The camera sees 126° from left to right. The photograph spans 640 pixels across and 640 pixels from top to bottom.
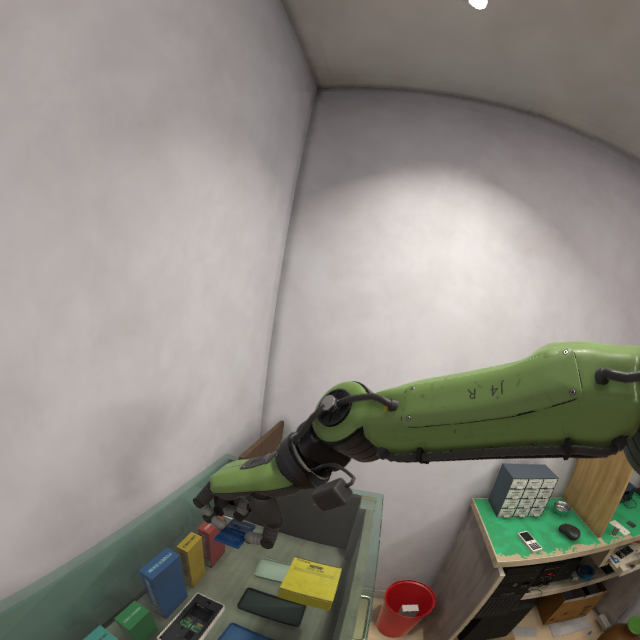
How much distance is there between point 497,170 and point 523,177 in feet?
0.421

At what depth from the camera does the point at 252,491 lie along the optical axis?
0.258 meters

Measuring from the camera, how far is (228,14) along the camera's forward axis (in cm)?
42.7

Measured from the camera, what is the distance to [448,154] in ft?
3.306

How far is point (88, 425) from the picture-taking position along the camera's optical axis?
1.220 ft

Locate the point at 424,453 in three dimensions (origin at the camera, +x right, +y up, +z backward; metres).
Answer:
(0.078, -0.100, -0.191)

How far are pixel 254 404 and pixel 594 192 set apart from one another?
1.834 meters

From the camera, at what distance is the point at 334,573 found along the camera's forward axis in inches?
14.81

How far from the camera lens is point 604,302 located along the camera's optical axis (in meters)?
0.837

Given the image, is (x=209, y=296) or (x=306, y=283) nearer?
(x=209, y=296)

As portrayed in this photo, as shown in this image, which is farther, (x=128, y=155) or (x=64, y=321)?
(x=128, y=155)

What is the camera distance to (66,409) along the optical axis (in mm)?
327

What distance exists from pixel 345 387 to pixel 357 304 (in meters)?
0.850

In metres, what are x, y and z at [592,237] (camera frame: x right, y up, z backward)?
(1.215, 0.368, -0.848)

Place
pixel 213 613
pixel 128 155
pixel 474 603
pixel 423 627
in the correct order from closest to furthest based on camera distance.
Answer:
pixel 213 613 → pixel 128 155 → pixel 474 603 → pixel 423 627

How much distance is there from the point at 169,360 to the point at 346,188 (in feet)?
3.061

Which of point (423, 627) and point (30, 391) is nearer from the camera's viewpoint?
point (30, 391)

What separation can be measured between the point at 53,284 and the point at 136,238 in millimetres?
188

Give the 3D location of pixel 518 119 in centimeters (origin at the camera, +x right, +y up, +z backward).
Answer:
(94.6, 95.6, -91.6)

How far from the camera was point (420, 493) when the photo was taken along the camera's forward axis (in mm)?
1025

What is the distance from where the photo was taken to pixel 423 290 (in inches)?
40.93

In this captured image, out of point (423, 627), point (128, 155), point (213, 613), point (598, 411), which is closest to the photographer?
point (598, 411)

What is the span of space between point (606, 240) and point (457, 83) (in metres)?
0.990
